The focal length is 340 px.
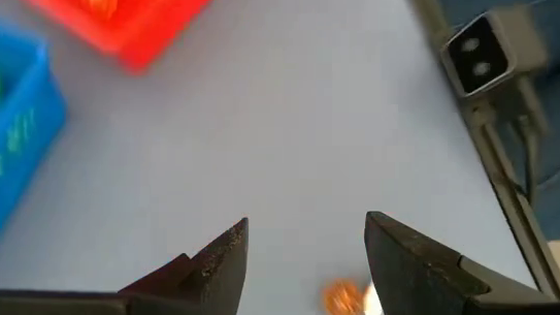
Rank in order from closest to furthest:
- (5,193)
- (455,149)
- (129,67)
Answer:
(5,193) → (129,67) → (455,149)

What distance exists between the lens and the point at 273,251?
20.5 centimetres

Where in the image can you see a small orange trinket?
(340,300)

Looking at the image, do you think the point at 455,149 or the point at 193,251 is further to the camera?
the point at 455,149

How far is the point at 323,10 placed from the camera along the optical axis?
0.861 feet

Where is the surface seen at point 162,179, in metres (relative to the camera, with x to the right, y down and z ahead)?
(-0.074, 0.014, 0.207)

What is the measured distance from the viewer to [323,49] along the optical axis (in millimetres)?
253

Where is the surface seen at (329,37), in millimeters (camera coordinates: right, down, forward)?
(37, -90, 256)

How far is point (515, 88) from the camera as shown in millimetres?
212

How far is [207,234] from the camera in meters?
0.202

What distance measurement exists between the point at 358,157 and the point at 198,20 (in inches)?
5.94

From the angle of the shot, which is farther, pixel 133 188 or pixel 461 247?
pixel 461 247

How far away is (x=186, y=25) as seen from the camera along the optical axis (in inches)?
9.32

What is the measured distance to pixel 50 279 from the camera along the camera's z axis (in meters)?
0.182

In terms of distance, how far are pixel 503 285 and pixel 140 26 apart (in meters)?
0.184

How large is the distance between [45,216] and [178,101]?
0.349 feet

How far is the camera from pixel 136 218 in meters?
0.198

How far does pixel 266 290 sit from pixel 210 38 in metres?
0.176
